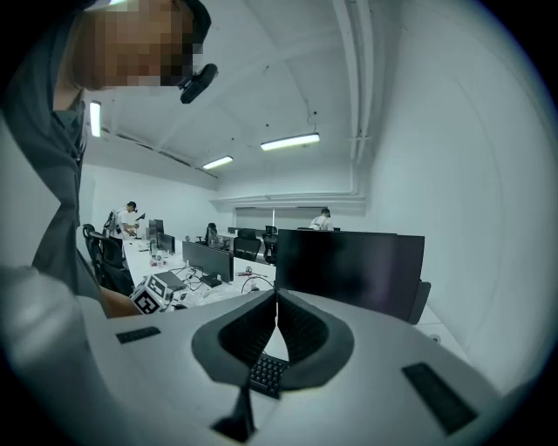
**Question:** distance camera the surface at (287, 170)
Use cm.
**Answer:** The camera is 357.5cm from the surface at (287, 170).

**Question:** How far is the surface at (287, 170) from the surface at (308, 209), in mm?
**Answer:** Best guess: 1289mm.

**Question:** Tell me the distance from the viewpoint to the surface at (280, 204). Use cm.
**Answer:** Approximately 399.8cm.

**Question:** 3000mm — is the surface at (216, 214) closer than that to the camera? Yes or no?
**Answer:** no

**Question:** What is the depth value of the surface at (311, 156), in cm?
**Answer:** 326.5cm from the camera.

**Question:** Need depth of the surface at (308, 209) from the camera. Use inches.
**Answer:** Maybe 150.3in.

